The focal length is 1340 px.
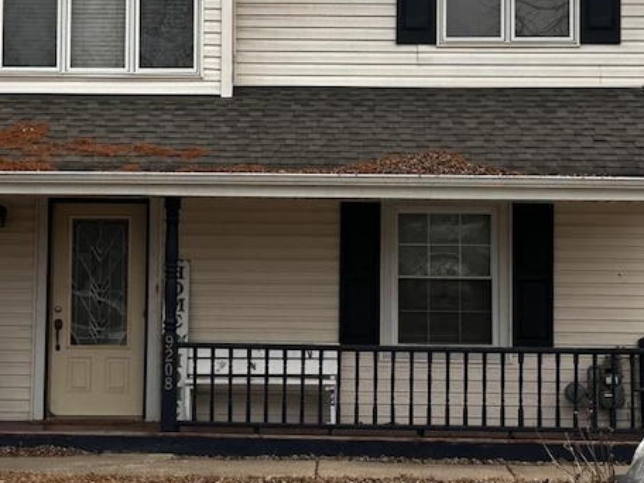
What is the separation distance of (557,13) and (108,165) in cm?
464

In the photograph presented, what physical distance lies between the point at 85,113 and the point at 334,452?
151 inches

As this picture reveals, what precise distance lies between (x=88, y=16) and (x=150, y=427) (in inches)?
154

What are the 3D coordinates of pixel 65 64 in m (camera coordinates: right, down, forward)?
(-2.44, -1.69, 12.63)

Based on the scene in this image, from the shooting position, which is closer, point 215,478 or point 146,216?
point 215,478

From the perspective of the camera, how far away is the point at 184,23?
1267 centimetres

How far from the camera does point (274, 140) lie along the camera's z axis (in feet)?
39.1

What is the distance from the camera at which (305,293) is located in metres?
12.6

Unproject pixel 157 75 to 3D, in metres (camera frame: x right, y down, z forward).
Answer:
(-1.56, -1.58, 12.62)

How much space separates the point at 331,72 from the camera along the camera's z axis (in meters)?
12.9

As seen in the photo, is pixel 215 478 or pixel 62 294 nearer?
pixel 215 478

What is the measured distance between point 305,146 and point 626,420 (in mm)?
3854

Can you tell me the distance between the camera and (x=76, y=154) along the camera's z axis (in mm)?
11533

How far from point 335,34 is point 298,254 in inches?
85.8

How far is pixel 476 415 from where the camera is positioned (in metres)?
12.5

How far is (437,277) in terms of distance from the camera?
12.6 metres

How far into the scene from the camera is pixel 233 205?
12.6m

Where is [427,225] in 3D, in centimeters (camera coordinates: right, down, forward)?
(99, -16, 1266)

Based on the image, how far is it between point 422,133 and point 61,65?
3.51 meters

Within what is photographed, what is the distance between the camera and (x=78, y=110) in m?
12.3
